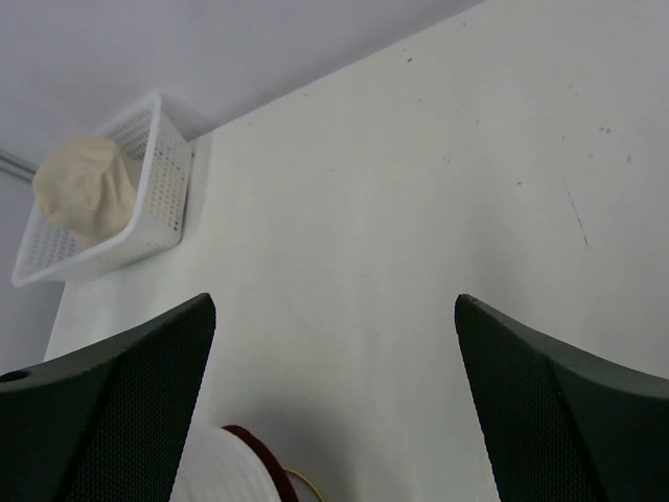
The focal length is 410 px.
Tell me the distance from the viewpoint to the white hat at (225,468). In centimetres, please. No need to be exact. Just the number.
29
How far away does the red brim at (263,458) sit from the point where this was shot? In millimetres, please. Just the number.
311
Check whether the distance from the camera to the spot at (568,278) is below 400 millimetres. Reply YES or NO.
YES
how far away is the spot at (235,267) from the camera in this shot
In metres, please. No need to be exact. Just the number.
0.56
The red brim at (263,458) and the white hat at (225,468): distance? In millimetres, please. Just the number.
31
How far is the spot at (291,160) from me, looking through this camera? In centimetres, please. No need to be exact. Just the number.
58
